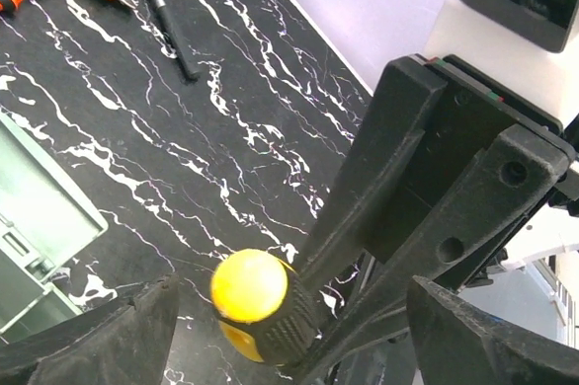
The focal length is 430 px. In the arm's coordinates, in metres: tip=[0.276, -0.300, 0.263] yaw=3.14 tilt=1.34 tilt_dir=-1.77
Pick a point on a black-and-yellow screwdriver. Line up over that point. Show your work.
Black-and-yellow screwdriver: pixel (263, 301)
Spot straight below the gripper: (88, 348)
Offset right in the picture ≈ -0.027 m (measured in the arm's xy plane; from this camera angle, the point appears right of the landing spot)
Offset up in the picture ≈ -0.014 m (measured in the arm's xy plane; from this camera angle, the point appears above the landing spot)
Picture right, in the arm's axes = (cos(yaw), sin(yaw)) = (cos(3.14), sin(3.14)) = (-1.000, 0.002)
Picture up, in the arm's axes = (-sin(yaw), cos(yaw)) = (-0.002, -1.000)
Move = offset right × picture right + offset up × picture up = -0.027 × (-1.000, 0.002) + (-0.014) × (-0.002, -1.000) = (0.027, 0.014) m
Goal = tip + move = (0.276, -0.300) + (0.027, 0.014) = (0.303, -0.286) m
Distance to move = √(0.027² + 0.014²) = 0.030 m
Lined up to begin with (within 0.02 m)? 0.030 ≥ 0.02, so no
